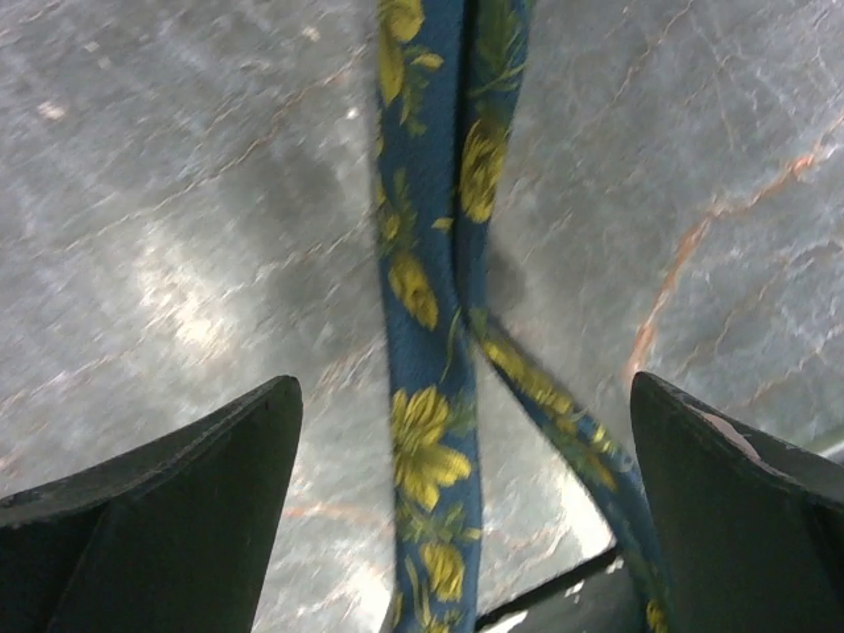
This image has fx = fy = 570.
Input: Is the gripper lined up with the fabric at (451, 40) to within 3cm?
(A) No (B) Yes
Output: (A)
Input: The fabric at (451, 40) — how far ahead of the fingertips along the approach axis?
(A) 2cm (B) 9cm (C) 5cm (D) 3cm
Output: (B)
